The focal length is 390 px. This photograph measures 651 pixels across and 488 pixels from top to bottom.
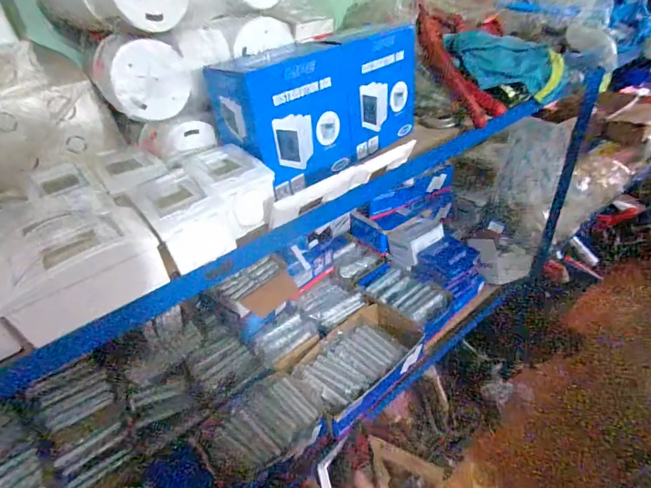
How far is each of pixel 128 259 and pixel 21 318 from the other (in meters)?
0.089

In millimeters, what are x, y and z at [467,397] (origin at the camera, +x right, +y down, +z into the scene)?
(518, 560, 1418)

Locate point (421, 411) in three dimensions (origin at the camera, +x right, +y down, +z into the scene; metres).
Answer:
(0.325, 0.569, 1.316)

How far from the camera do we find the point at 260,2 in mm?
543

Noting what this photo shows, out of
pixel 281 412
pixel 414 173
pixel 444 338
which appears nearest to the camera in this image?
pixel 281 412

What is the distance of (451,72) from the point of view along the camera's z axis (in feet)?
2.334

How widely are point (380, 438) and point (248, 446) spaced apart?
2.194 ft

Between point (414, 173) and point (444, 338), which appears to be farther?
point (414, 173)

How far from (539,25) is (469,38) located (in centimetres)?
27.3

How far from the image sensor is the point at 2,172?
0.501 meters

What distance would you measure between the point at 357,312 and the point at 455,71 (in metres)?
0.572

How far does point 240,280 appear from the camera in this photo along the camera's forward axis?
2.931 feet

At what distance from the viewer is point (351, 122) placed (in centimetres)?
55.5

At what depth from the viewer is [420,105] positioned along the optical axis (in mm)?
727

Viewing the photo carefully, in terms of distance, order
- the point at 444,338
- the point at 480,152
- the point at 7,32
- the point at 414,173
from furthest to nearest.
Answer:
the point at 480,152, the point at 414,173, the point at 444,338, the point at 7,32

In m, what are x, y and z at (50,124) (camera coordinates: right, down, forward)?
(-0.363, -0.158, 0.513)

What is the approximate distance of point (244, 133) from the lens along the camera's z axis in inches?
18.82

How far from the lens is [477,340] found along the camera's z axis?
1449 millimetres

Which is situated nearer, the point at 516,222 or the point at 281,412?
the point at 281,412

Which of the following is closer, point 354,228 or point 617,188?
point 354,228

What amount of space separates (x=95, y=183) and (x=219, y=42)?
24.1 cm

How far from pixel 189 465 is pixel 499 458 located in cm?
108.8

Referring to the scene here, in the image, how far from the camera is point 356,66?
52.3 cm
